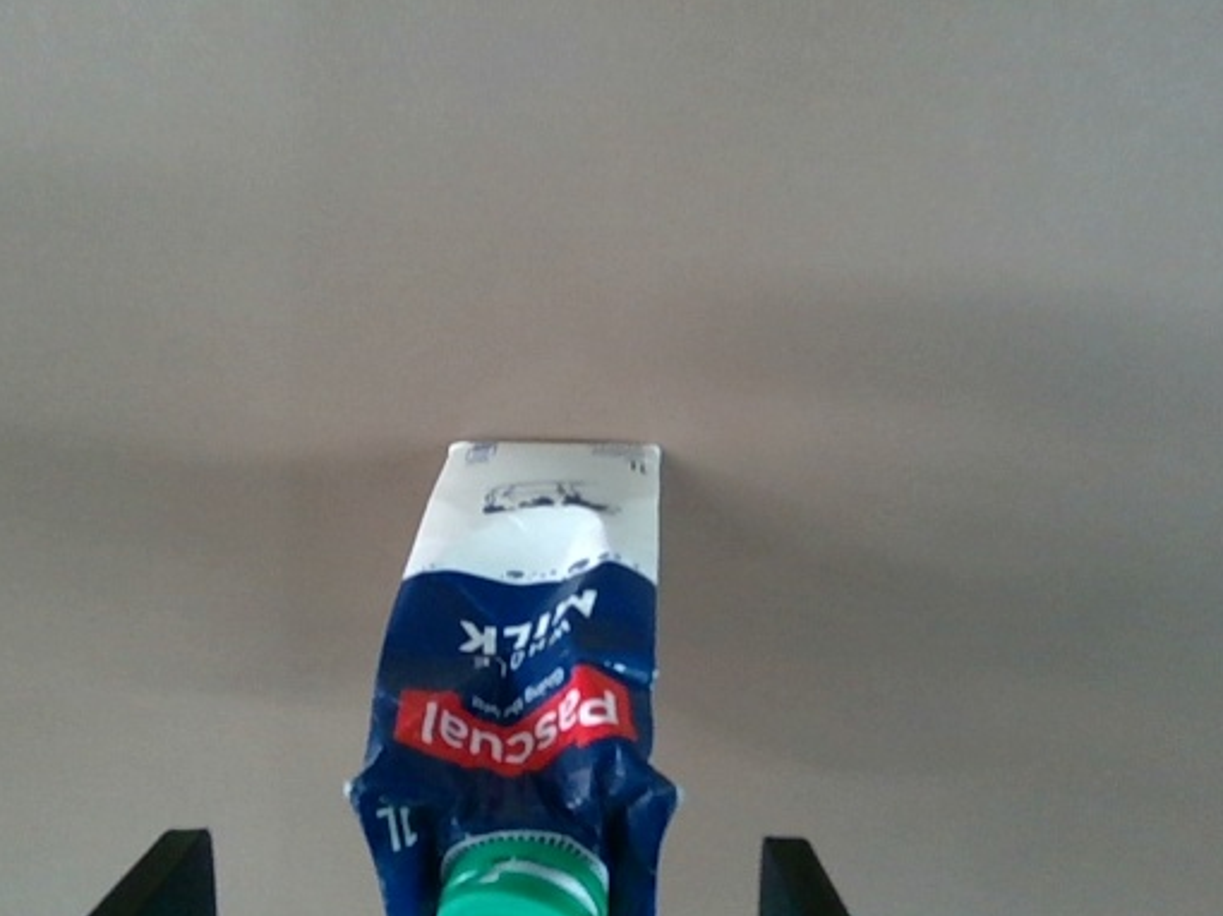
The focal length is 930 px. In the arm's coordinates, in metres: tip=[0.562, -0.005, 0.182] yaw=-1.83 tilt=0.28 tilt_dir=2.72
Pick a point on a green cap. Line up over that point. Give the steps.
Green cap: pixel (521, 914)
Where the gripper would land: (496, 859)
Gap right in the image ≈ 0.006 m
Gap up in the image ≈ 0.000 m
Image right, in the arm's axes = (cos(yaw), sin(yaw)) = (cos(-1.83), sin(-1.83)) = (-0.256, -0.967)
Image up, in the arm's axes = (-sin(yaw), cos(yaw)) = (0.967, -0.256)
Move = gap right · image right + gap up · image up = 0.006 · (-0.256, -0.967) + 0.000 · (0.967, -0.256) = (-0.002, -0.006) m
Target = tip + move = (0.562, -0.005) + (-0.002, -0.006) = (0.560, -0.011) m
Distance to move = √((-0.002)² + (-0.006)²) = 0.006 m
Already lined up (within 0.02 m)? 0.006 < 0.02, so yes
